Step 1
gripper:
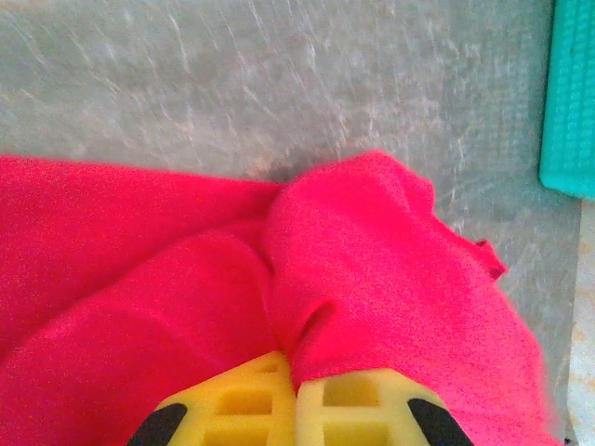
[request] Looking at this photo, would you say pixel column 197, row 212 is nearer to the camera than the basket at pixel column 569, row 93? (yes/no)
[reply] Yes
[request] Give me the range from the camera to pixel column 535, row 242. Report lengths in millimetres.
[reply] 431mm
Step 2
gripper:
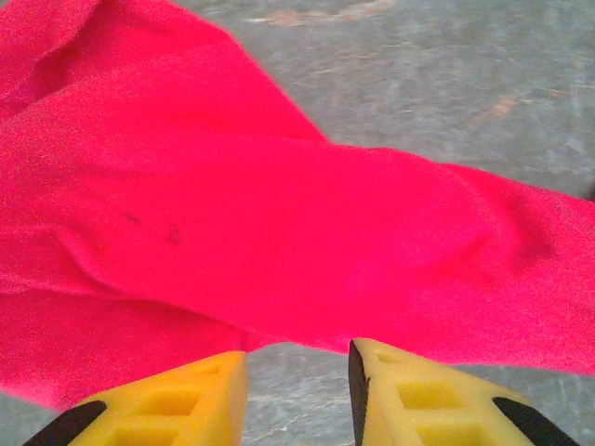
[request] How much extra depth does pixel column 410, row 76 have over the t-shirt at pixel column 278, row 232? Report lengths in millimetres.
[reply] 41mm
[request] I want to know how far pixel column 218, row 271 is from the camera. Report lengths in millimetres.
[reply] 198mm
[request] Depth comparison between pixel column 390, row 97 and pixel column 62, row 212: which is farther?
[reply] Pixel column 390, row 97
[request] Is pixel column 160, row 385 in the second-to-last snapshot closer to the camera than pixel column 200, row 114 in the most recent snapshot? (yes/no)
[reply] Yes
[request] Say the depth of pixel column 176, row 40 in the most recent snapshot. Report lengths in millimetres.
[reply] 215mm
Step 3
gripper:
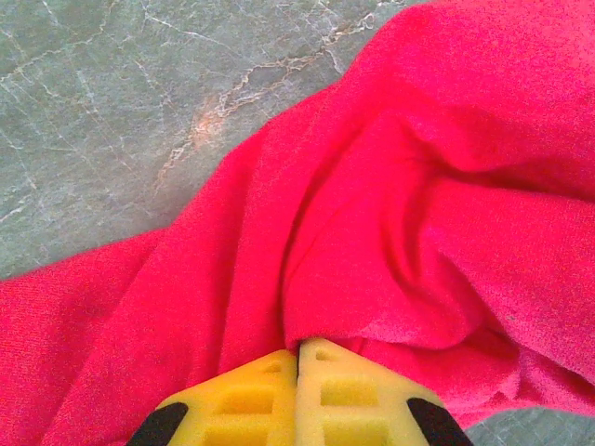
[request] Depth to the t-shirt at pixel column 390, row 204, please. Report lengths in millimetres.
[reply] 112mm
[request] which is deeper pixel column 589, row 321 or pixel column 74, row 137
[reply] Pixel column 74, row 137
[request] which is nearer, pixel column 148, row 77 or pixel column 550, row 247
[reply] Pixel column 550, row 247
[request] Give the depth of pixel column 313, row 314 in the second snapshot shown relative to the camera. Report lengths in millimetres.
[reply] 206mm
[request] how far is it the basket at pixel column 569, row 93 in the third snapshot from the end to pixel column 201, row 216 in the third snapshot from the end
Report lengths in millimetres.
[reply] 431mm
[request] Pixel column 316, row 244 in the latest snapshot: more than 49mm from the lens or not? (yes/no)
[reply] Yes
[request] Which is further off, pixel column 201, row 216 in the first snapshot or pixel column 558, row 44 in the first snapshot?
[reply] Pixel column 558, row 44 in the first snapshot
